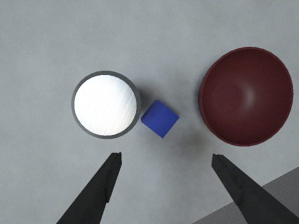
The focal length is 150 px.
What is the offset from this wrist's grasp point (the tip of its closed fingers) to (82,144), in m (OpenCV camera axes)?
(-0.123, 0.013, 0.120)

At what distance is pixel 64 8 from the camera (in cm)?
22.6

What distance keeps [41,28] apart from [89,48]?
72 millimetres

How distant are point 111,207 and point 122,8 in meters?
0.323

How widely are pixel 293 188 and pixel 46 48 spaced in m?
1.868

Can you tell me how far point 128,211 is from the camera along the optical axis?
26.6 centimetres

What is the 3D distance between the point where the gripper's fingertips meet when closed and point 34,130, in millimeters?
223

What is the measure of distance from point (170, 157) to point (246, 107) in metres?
0.156

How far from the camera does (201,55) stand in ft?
0.828

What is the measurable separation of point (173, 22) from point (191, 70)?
3.19 inches

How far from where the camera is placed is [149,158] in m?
0.260

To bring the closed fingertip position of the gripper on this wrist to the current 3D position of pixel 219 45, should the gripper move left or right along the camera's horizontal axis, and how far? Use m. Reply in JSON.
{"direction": "right", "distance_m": 0.102}

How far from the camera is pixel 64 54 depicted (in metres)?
0.232

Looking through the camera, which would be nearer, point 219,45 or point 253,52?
point 253,52

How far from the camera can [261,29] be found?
0.847ft

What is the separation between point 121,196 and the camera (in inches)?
10.31

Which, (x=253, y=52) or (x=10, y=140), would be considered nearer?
(x=253, y=52)

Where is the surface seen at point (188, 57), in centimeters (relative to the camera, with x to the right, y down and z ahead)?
(6.4, -8.8, 25.1)

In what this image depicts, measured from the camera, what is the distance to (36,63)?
0.230m

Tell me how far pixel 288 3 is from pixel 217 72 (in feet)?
0.574

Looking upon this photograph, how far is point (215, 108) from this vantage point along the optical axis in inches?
10.20

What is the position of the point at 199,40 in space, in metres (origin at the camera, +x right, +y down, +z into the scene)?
(0.080, -0.117, 0.250)

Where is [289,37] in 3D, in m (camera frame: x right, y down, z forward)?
(0.242, -0.129, 0.264)
